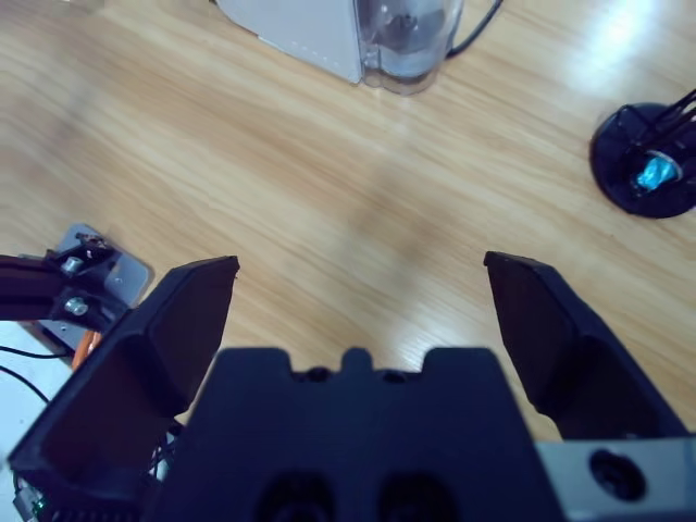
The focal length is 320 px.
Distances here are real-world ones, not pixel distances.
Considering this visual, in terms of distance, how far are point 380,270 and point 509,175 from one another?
0.153m

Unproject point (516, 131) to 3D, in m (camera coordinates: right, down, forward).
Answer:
(0.154, -0.140, 0.311)

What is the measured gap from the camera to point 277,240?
32.3 cm

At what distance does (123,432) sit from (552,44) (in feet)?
1.433

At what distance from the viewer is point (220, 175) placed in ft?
1.104

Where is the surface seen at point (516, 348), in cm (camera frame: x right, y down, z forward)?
(5.0, 2.3, 10.1)

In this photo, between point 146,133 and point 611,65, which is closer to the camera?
point 611,65

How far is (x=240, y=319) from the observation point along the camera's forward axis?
1.047 feet

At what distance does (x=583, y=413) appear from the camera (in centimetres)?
7.7

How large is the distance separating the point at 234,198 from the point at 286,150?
0.239 feet

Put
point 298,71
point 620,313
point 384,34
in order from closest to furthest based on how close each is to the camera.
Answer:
point 384,34 < point 620,313 < point 298,71

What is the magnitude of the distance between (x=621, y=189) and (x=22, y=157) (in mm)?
639

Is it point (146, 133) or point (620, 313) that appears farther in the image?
point (146, 133)

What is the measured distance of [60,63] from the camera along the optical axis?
37.2 centimetres

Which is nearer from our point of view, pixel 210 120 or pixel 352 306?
pixel 352 306

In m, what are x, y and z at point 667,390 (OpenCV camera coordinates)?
(0.272, 0.101, 0.275)

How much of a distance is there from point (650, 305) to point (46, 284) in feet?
1.746

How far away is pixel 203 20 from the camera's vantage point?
0.357 meters

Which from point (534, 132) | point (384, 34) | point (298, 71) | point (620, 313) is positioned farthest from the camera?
point (298, 71)

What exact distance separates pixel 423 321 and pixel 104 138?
39.8cm

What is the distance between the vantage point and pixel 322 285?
12.38 inches

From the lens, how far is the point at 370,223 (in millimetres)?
316

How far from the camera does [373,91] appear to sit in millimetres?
329
